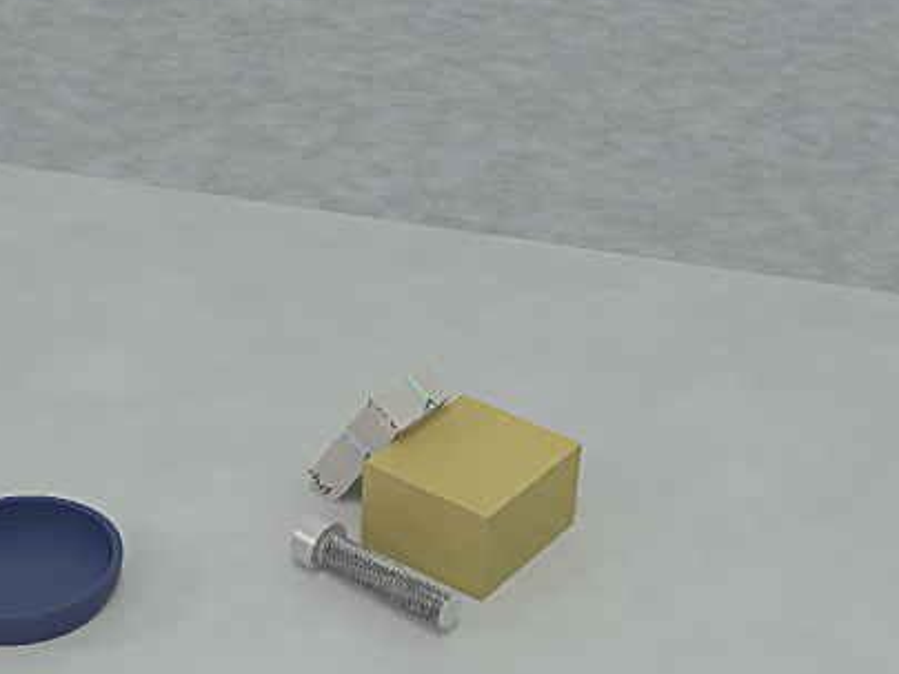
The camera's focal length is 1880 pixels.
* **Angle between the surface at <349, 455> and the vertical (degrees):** 0
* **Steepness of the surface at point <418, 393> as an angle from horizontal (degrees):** 33
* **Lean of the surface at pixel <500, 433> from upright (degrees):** 90
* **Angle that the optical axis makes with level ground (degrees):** 30
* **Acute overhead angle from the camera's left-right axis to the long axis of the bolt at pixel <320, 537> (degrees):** 39
